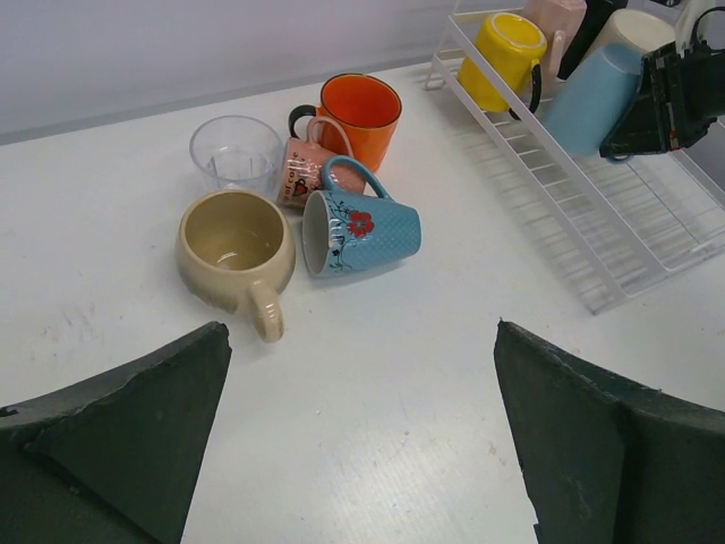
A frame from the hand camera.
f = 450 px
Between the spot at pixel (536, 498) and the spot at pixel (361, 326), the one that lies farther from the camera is the spot at pixel (361, 326).
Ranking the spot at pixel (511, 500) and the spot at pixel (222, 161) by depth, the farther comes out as the spot at pixel (222, 161).
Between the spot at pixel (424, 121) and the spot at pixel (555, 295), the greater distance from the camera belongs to the spot at pixel (424, 121).
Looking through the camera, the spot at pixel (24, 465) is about 0.060 m away.
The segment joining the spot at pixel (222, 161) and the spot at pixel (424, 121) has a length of 0.294 m.
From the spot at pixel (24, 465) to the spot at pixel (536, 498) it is 0.110 m.
